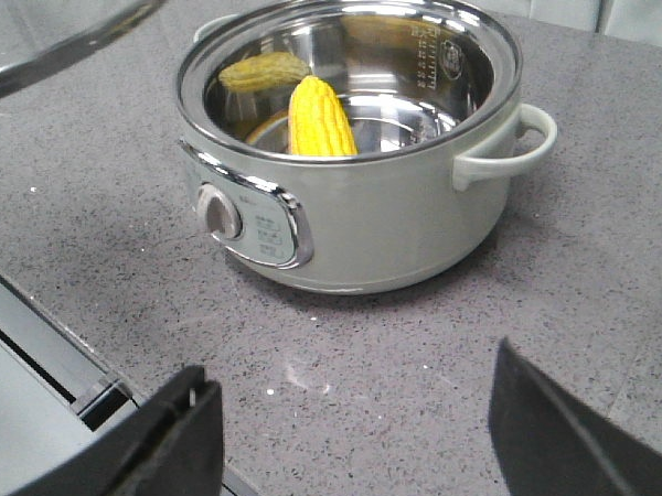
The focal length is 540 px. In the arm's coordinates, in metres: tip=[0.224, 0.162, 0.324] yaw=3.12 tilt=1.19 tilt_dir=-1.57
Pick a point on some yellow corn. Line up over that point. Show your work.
Yellow corn: at (317, 119)
Spot straight below the gripper: below the image
Error right in the image ≈ -0.030 m
Error up in the image ≈ 0.304 m
Image right, in the arm's axes = (cos(yaw), sin(yaw)) = (cos(3.12), sin(3.12)) = (-1.000, 0.022)
Image up, in the arm's axes = (-sin(yaw), cos(yaw)) = (-0.022, -1.000)
Move = error right × image right + error up × image up = -0.030 × (-1.000, 0.022) + 0.304 × (-0.022, -1.000) = (0.023, -0.305) m
Goal = tip + move = (0.224, 0.162) + (0.023, -0.305) = (0.247, -0.143) m
Distance to move = √(0.023² + (-0.305)²) = 0.306 m
Lined up before the move (within 0.02 m)? 0.306 ≥ 0.02, so no
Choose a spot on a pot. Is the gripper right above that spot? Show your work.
Pot: at (369, 219)
Spot straight below the gripper: below the image
Error right in the image ≈ 0.003 m
Error up in the image ≈ 0.191 m
Image right, in the arm's axes = (cos(yaw), sin(yaw)) = (cos(3.12), sin(3.12)) = (-1.000, 0.022)
Image up, in the arm's axes = (-sin(yaw), cos(yaw)) = (-0.022, -1.000)
Move = error right × image right + error up × image up = 0.003 × (-1.000, 0.022) + 0.191 × (-0.022, -1.000) = (-0.007, -0.191) m
Goal = tip + move = (0.224, 0.162) + (-0.007, -0.191) = (0.217, -0.029) m
Distance to move = √((-0.007)² + (-0.191)²) = 0.191 m
Lined up (within 0.02 m)? 0.191 ≥ 0.02, so no
